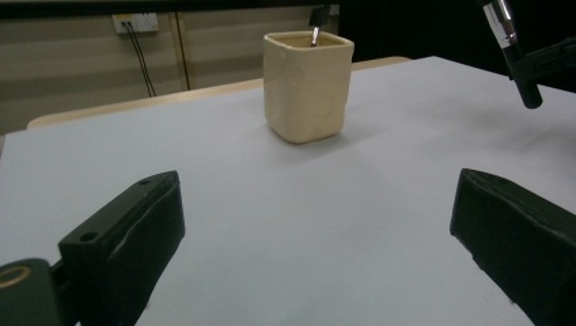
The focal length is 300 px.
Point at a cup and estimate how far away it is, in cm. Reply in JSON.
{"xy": [309, 84], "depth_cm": 29.9}
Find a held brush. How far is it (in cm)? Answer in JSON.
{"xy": [514, 52], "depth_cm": 31.7}
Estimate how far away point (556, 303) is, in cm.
6.1
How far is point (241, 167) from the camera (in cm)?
30.5
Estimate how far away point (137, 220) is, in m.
0.070
